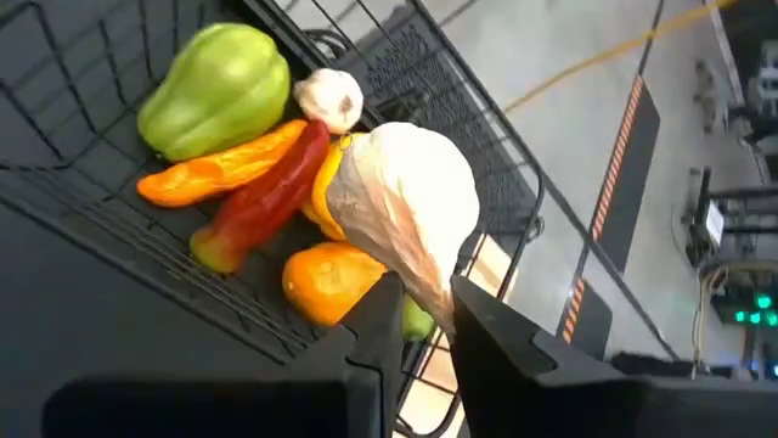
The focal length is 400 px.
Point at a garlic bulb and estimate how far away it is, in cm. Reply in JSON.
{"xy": [328, 95], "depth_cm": 28.0}
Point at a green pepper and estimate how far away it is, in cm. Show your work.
Location: (214, 105)
Edges: (167, 159), (269, 38)
Size in pixels = sqrt((269 - 167)^2 + (159 - 38)^2) = 158 px
True size ≈ 10.0 cm
Depth = focal length * true size / size in pixels = 400 * 10.0 / 158 = 25.3 cm
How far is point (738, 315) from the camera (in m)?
3.646
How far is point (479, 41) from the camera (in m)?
1.822
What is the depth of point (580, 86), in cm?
239.1
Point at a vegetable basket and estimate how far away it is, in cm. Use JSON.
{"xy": [95, 78], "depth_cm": 24.6}
